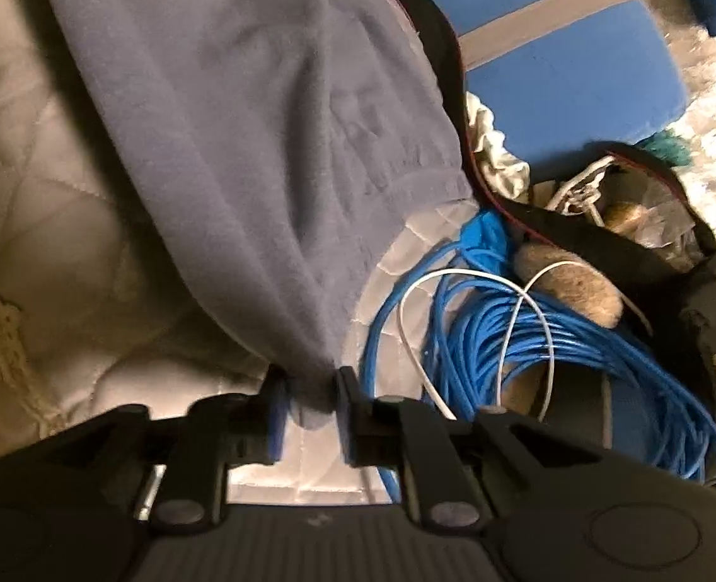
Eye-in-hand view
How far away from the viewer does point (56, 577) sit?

3.8 cm

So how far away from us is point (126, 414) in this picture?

8.1 cm

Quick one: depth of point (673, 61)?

47.5 cm

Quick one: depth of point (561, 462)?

7.2 cm

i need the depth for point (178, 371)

15.8 cm

